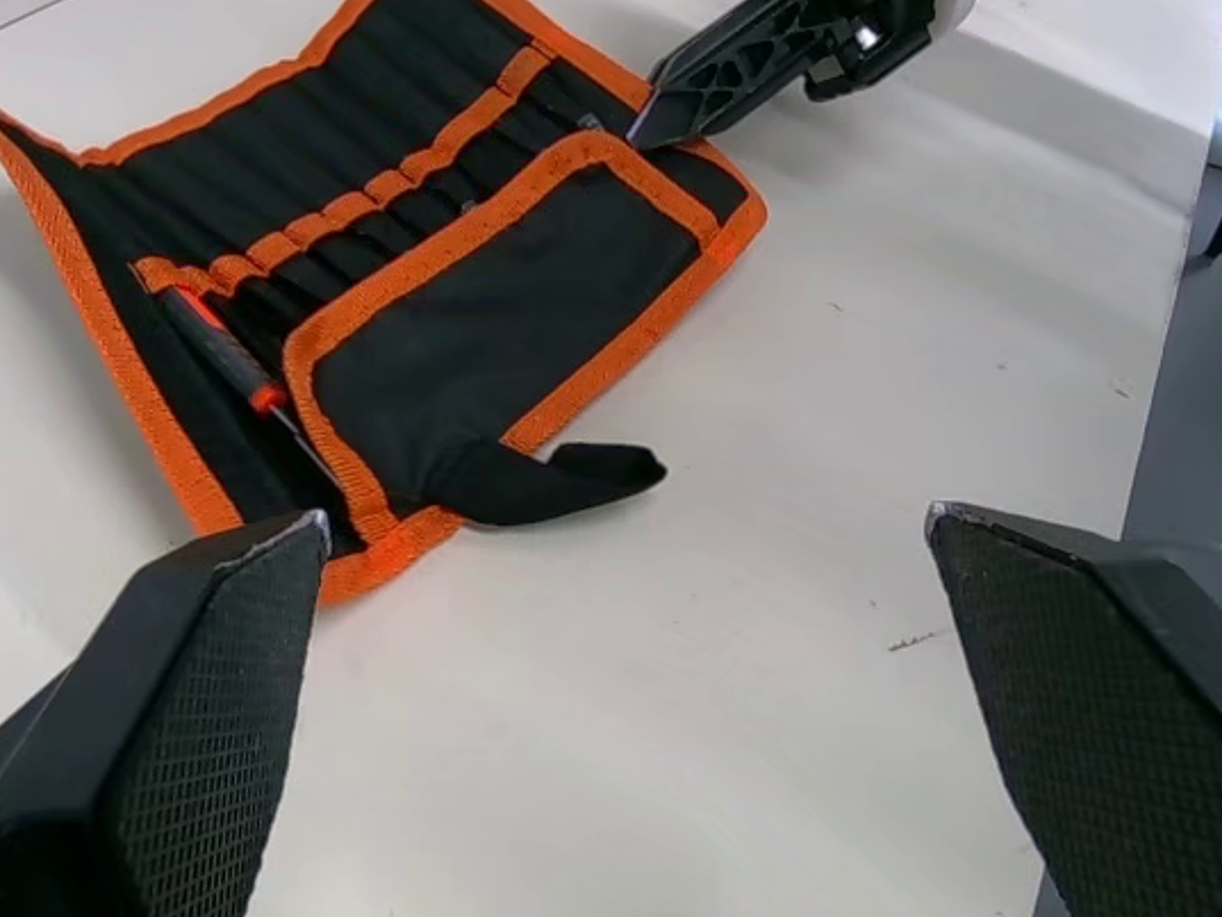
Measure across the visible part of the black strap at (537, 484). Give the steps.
Actual size: about 5.8 cm
Edges: (429, 481), (650, 488)
Apparent size = sqrt((650 - 429)^2 + (488 - 481)^2) = 221 px
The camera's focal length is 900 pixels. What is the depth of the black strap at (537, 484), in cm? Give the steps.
Distance from the camera = focal length * actual size / apparent size = 900 * 5.8 / 221 = 23.6 cm
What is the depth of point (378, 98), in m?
0.30
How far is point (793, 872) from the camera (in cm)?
18.8
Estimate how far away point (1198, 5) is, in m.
0.47
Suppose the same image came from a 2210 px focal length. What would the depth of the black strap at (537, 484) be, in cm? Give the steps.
Distance from the camera = focal length * actual size / apparent size = 2210 * 5.8 / 221 = 58.0 cm
